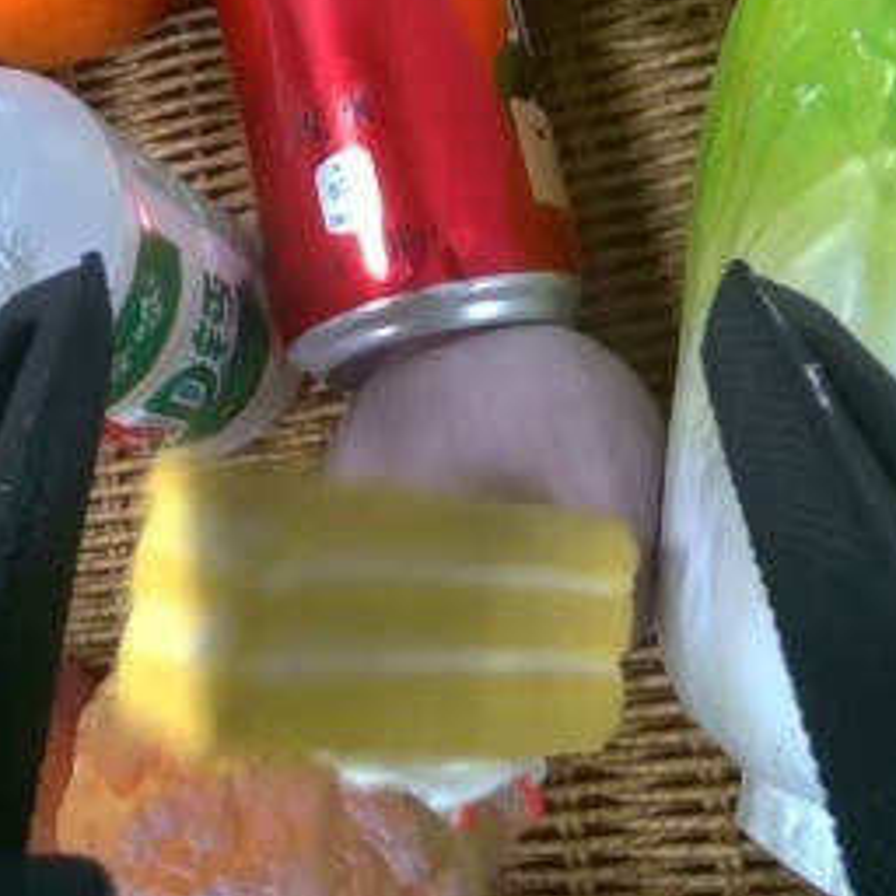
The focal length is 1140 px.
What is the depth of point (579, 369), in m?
0.18
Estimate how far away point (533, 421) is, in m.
0.18
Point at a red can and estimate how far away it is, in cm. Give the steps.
Pixel: (418, 232)
Endpoints: (234, 59), (515, 3)
Size in the image = sqrt((515 - 234)**2 + (59 - 3)**2) = 287 px
Actual size ~ 5.2 cm
Depth = focal length * actual size / size in the image = 1140 * 5.2 / 287 = 20.7 cm
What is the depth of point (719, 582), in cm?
16.3
